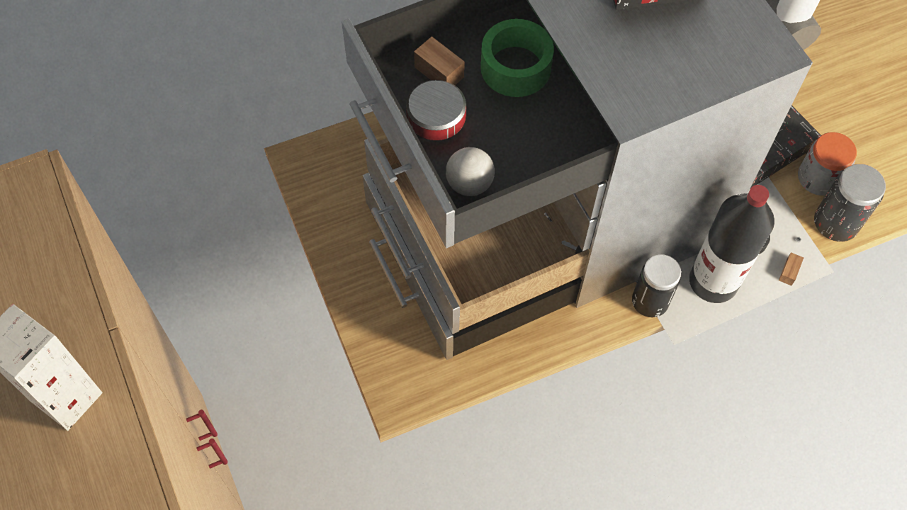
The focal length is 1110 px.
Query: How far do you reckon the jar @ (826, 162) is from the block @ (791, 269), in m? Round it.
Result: Taking depth into account, the jar @ (826, 162) and the block @ (791, 269) are 0.2 meters apart.
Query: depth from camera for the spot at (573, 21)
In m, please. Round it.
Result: The camera depth at the spot at (573, 21) is 1.5 meters.
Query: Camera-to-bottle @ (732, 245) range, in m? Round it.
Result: The estimated depth of the bottle @ (732, 245) from the camera is 1.7 meters.
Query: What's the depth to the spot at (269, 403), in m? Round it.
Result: The distance from the camera to the spot at (269, 403) is 2.7 meters.
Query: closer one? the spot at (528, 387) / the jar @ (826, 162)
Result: Of the spot at (528, 387) and the jar @ (826, 162), the one in front from the camera's view is the jar @ (826, 162).
